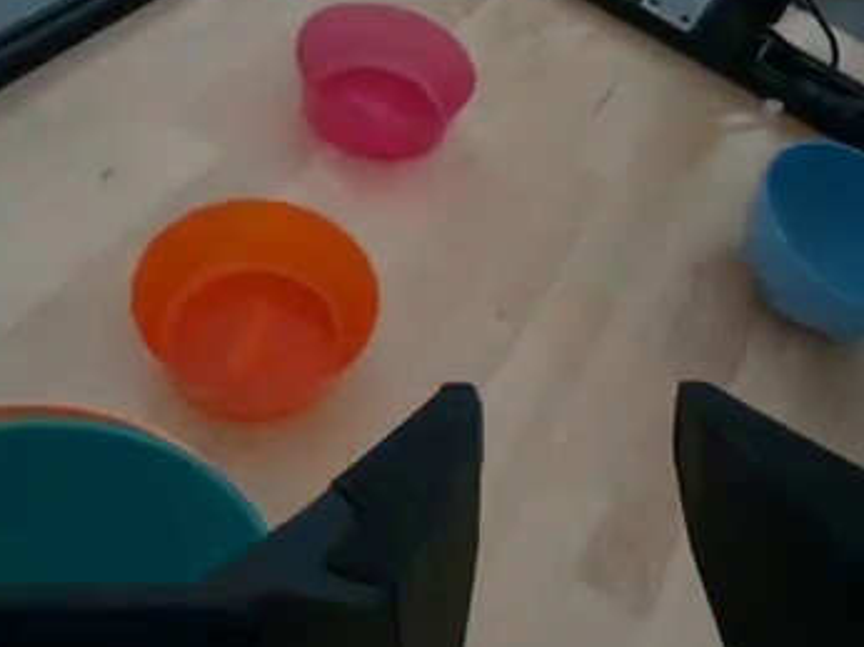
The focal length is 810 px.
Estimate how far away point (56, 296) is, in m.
0.41
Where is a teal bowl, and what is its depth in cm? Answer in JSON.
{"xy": [16, 500], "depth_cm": 28.3}
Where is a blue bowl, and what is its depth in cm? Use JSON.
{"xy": [847, 238], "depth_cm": 58.3}
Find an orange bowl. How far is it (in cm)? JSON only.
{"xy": [253, 293], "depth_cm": 44.5}
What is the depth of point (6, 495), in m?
0.28
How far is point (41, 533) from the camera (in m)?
0.29
